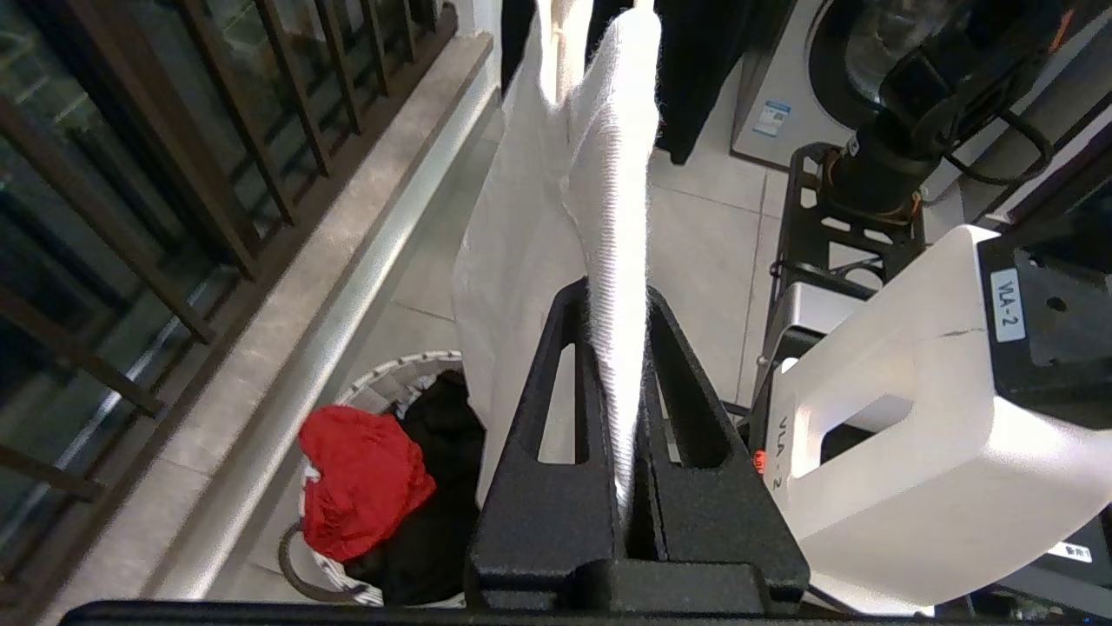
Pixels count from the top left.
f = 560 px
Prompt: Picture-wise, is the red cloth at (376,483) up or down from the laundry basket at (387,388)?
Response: Down.

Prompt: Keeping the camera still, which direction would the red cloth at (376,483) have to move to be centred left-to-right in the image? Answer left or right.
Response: Right.

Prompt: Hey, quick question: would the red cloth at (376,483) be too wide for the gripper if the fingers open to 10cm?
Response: Yes.

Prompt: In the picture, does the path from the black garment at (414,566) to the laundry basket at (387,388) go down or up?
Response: Up.

